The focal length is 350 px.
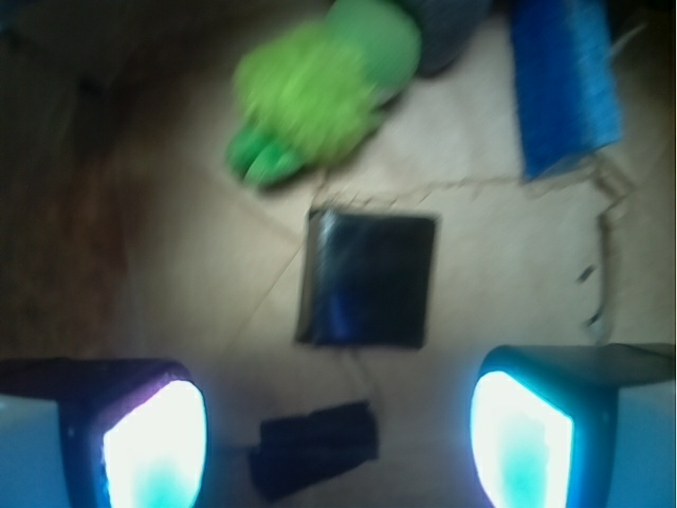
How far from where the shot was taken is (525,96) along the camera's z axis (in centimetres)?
11.9

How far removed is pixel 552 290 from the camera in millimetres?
128

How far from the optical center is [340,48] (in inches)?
4.01

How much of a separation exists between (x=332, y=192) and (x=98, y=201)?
0.097 m

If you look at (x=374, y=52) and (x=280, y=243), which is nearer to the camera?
(x=374, y=52)

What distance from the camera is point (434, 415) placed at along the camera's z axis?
0.134m

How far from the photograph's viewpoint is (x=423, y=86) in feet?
0.426

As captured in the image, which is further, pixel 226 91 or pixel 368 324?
pixel 226 91

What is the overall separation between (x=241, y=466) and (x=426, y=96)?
166mm

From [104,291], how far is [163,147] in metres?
0.064

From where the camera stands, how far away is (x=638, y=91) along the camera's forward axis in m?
0.117

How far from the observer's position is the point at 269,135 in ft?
0.373

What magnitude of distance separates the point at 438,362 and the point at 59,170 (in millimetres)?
159

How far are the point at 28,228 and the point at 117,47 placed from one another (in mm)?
71

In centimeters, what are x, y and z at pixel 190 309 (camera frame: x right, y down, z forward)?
(-5.4, 2.1, 14.3)

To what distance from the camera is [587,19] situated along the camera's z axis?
9.8 cm

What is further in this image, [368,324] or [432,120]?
[432,120]

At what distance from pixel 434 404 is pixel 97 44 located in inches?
6.97

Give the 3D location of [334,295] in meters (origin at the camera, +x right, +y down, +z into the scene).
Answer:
(0.004, 0.011, 0.108)

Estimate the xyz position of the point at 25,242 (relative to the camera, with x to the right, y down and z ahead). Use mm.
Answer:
(-103, -6, 113)

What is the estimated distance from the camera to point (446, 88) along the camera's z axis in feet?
0.422
